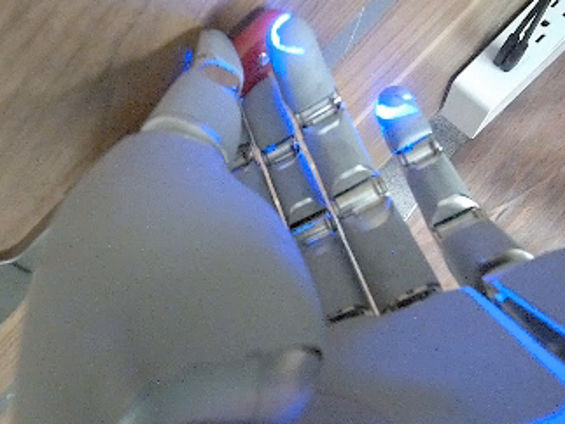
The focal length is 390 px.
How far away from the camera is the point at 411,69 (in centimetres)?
30.0

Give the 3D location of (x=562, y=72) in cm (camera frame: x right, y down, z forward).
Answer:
(32.6, -15.0, 49.4)

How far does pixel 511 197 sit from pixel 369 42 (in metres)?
0.325

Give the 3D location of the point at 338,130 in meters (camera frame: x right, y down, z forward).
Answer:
(0.017, -0.023, 0.124)

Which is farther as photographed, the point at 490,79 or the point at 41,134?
the point at 490,79

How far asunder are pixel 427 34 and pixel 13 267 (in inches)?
10.74

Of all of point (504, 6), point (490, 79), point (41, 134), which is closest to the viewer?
point (41, 134)

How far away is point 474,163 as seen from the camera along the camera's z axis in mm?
479

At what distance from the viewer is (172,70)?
0.432ft

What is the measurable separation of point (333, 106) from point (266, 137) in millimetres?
24

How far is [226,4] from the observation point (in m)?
0.129

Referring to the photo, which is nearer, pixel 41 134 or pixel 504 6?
pixel 41 134

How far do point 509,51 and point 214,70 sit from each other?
0.342 meters

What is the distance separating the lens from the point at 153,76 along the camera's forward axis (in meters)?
0.127

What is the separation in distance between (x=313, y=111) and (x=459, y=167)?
405 mm

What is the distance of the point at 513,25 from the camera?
0.383m

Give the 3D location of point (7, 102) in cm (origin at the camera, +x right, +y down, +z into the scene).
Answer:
(-7.4, -2.7, 9.8)

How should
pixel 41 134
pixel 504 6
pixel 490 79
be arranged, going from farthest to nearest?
pixel 490 79 → pixel 504 6 → pixel 41 134

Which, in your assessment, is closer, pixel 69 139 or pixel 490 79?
pixel 69 139

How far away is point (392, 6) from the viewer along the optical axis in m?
0.211

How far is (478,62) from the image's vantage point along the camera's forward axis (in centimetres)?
38.7

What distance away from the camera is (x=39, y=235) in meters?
0.139
